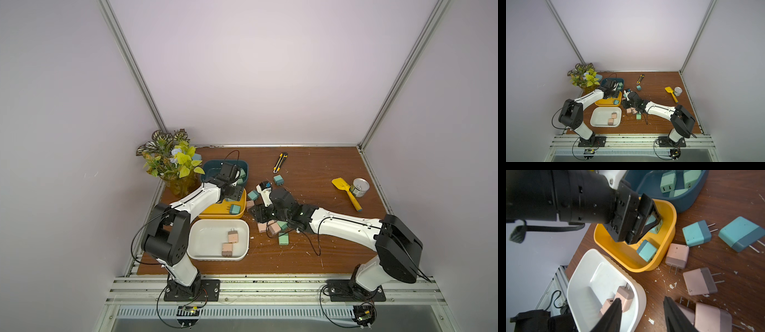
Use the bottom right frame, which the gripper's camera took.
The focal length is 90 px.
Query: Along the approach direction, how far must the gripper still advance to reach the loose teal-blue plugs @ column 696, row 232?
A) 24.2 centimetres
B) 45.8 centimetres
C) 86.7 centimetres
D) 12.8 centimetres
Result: D)
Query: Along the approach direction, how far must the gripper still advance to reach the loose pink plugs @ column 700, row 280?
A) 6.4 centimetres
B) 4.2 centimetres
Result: A)
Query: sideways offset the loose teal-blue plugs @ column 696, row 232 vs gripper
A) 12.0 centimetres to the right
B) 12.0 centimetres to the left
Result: A)
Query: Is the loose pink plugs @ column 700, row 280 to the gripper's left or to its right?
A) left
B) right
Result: B)
